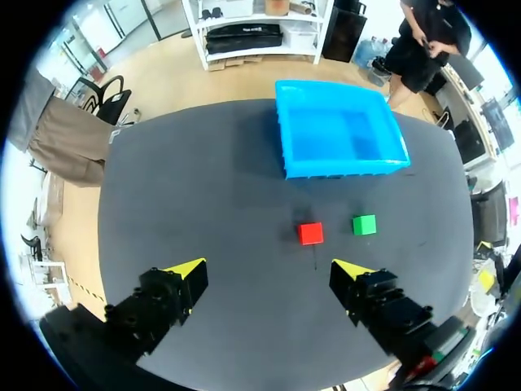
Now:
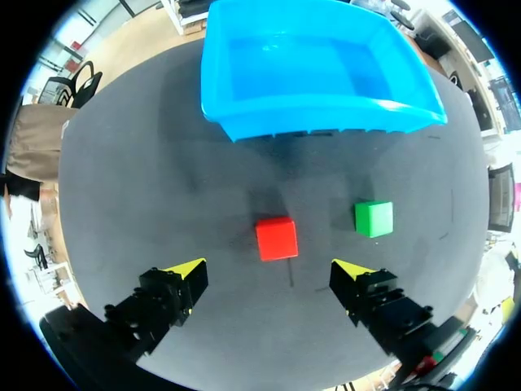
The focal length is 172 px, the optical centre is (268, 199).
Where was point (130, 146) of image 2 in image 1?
[206, 169]
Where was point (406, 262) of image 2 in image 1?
[391, 259]
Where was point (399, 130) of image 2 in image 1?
[381, 173]
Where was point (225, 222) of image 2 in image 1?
[278, 225]
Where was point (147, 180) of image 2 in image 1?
[222, 195]
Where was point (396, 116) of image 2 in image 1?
[378, 166]
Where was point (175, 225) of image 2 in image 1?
[242, 226]
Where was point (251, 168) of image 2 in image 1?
[295, 194]
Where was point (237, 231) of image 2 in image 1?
[285, 231]
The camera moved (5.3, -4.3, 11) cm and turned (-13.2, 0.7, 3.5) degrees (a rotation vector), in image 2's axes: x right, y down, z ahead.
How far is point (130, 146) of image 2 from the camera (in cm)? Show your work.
Same point in image 1: (206, 169)
Lens distortion: too large to triangulate
Estimated depth ≈ 15.4 cm
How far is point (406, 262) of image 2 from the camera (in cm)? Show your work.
Same point in image 1: (391, 259)
Lens distortion: too large to triangulate
Estimated depth ≈ 16.1 cm
